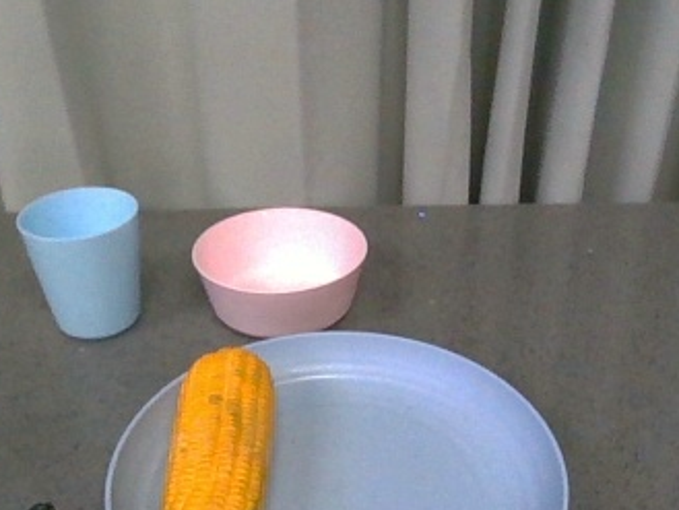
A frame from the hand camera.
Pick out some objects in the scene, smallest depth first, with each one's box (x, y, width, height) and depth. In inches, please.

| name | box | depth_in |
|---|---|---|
| light blue cup | [17, 186, 123, 153] | 19.7 |
| pink bowl | [192, 209, 175, 128] | 24.1 |

